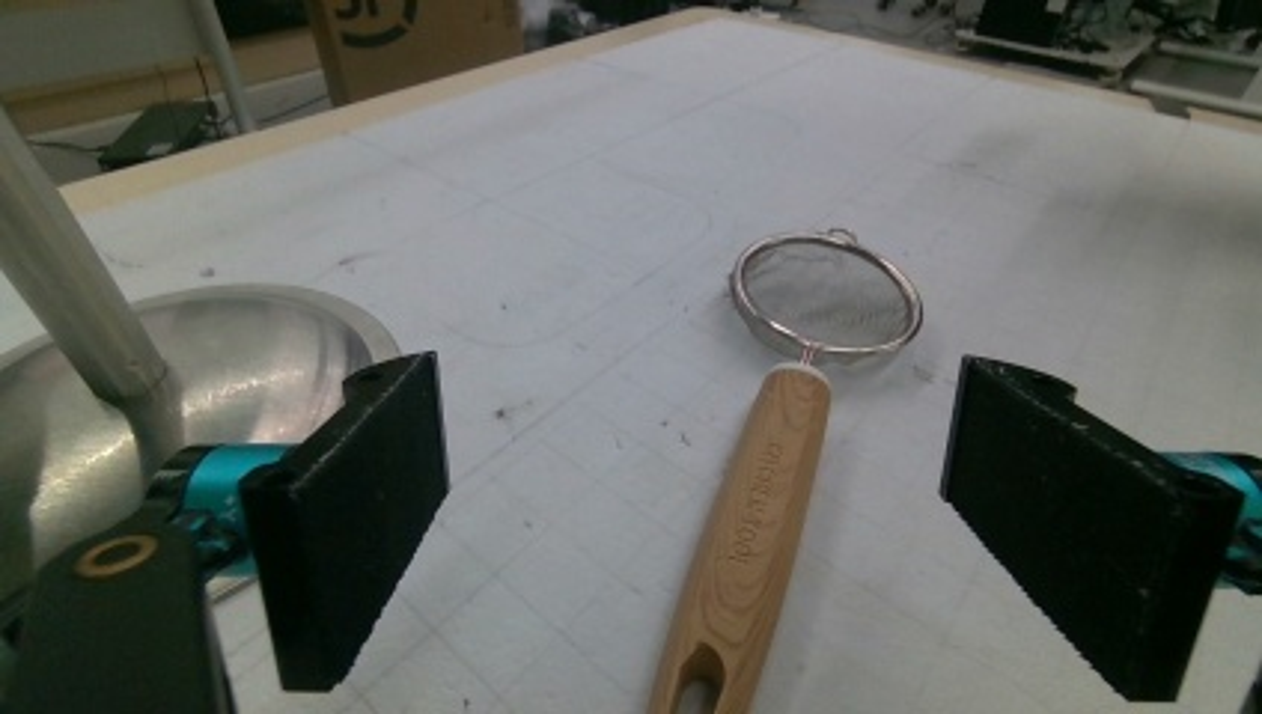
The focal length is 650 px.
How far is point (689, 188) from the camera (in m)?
0.338
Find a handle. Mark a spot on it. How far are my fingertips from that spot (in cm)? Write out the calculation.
Where the fingertips would meet: at (686, 400), depth ≈ 11.4 cm
Handle: at (748, 548), depth ≈ 15.3 cm
Ahead = object depth - fingertip depth = 15.3 - 11.4 = 3.9 cm
Right of the fingertips ≈ 1.8 cm
Down from the fingertips ≈ 3.8 cm
Straight-line distance = √(ahead² + right² + down²) = √(3.9² + 1.8² + 3.8²) = 5.7 cm
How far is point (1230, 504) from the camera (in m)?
0.059
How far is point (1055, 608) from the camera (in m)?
0.077
